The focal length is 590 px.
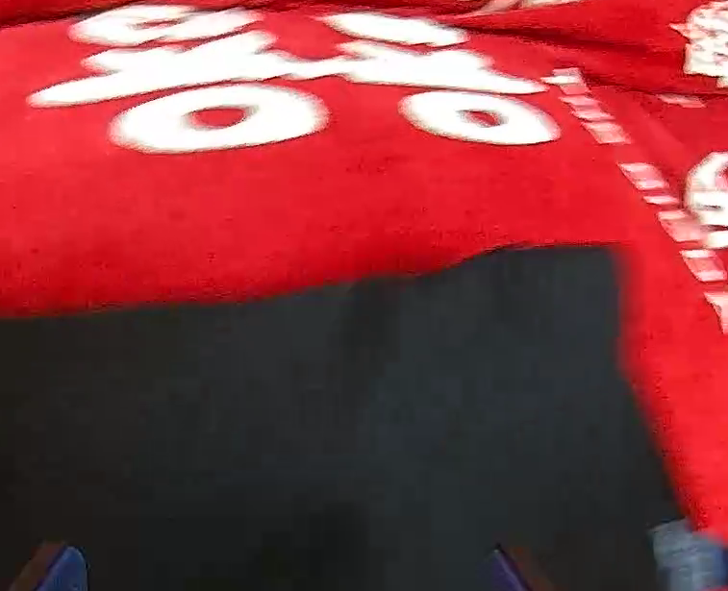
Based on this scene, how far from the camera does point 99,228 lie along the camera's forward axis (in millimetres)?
279

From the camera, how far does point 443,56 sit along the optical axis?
48.4cm

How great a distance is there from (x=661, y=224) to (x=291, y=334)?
1.242 feet

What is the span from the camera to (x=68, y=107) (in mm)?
327

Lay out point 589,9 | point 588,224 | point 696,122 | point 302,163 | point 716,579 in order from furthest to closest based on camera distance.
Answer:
point 696,122, point 589,9, point 588,224, point 302,163, point 716,579

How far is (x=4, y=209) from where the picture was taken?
27.1cm

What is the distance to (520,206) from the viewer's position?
1.267 feet

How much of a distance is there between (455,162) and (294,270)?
6.09 inches

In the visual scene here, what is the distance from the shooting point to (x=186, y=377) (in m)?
0.191

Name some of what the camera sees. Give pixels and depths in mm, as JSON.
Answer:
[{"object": "red sofa seat cushion", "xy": [257, 204], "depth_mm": 315}]

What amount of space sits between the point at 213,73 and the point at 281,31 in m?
0.086

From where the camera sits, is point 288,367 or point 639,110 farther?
point 639,110

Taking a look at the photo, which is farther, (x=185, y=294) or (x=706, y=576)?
(x=185, y=294)

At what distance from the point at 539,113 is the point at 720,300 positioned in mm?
216

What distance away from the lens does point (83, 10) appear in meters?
0.386

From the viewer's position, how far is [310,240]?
12.27 inches

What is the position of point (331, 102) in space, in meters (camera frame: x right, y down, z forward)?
(-0.019, -0.132, 0.389)

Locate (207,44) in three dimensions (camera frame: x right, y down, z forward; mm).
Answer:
(-108, -188, 399)
